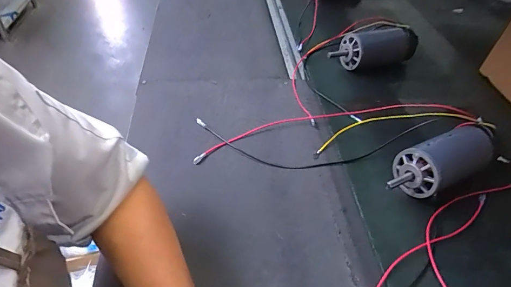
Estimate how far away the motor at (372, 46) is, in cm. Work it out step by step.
Edges: (327, 56), (418, 40)
Actual size ~ 20.5 cm
Apparent size = sqrt((418 - 327)**2 + (56 - 40)**2) = 92 px
Focal length ~ 340 px
Distance from the camera = focal length * actual size / apparent size = 340 * 20.5 / 92 = 75.8 cm
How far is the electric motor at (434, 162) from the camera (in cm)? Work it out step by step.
Edges: (387, 186), (493, 141)
Actual size ~ 17.4 cm
Apparent size = sqrt((493 - 387)**2 + (186 - 141)**2) = 115 px
Distance from the camera = focal length * actual size / apparent size = 340 * 17.4 / 115 = 51.4 cm
